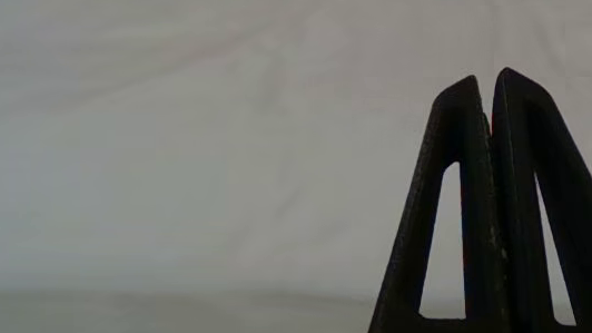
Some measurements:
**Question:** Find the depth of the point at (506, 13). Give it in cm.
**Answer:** 55.9 cm

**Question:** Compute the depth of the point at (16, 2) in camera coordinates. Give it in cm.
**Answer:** 65.4 cm

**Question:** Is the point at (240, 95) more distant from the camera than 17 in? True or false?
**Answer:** true

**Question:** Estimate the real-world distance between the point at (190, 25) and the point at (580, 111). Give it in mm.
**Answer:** 316 mm

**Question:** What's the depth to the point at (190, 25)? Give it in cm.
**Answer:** 59.9 cm

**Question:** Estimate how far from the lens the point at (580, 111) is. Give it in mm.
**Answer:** 467 mm

